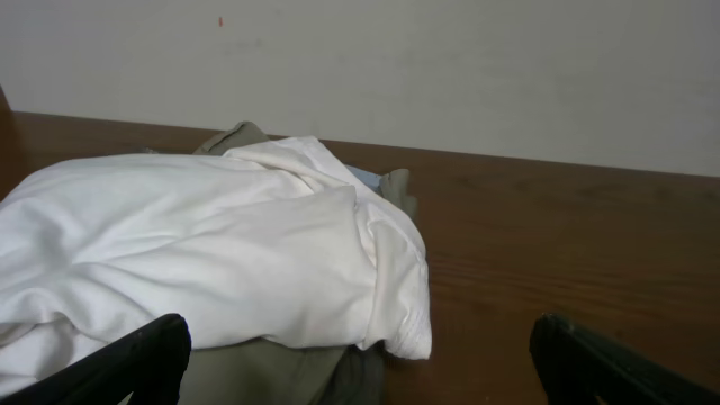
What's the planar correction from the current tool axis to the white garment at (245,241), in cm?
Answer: It's 6.8 cm left and 4.2 cm down.
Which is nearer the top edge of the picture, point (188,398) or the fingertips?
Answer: The fingertips are nearer the top of the picture than point (188,398).
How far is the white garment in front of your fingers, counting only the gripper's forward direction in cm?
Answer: Something like 11.1 cm.
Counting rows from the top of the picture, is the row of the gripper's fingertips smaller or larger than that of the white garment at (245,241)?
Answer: The row number is larger for the gripper's fingertips.
